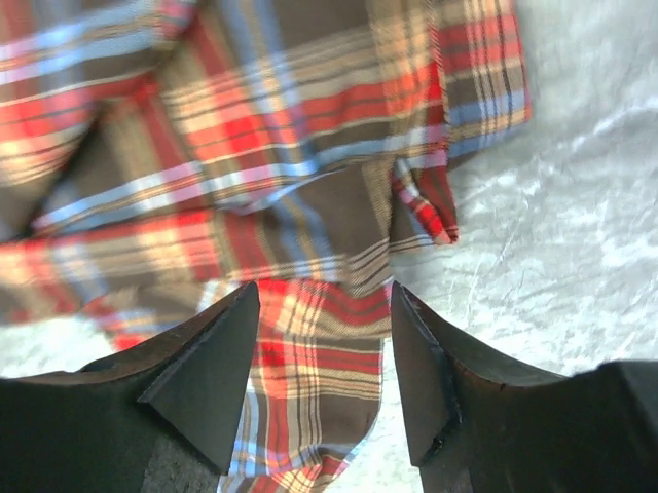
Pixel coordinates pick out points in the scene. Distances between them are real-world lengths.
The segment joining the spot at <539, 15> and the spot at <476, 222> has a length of 9.9 centimeters.
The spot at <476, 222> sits 21.8 centimeters from the camera.
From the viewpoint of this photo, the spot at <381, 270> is 20.2 centimeters away.
